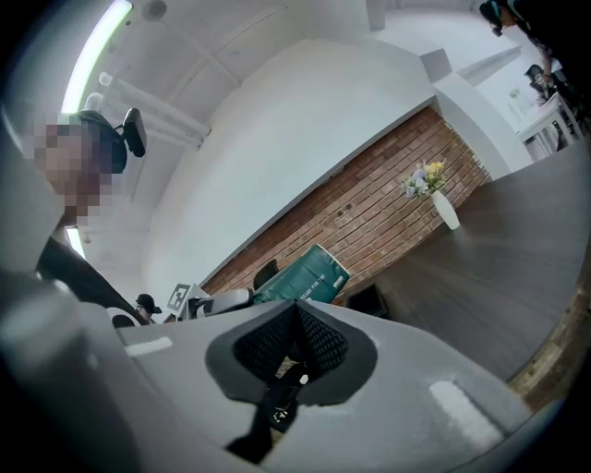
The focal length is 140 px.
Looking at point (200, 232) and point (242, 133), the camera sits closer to point (242, 133).
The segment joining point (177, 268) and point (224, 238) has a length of 999 mm.
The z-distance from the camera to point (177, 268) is 1358 mm.
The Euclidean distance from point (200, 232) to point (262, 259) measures 664 mm.
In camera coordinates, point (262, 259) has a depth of 1061 mm.
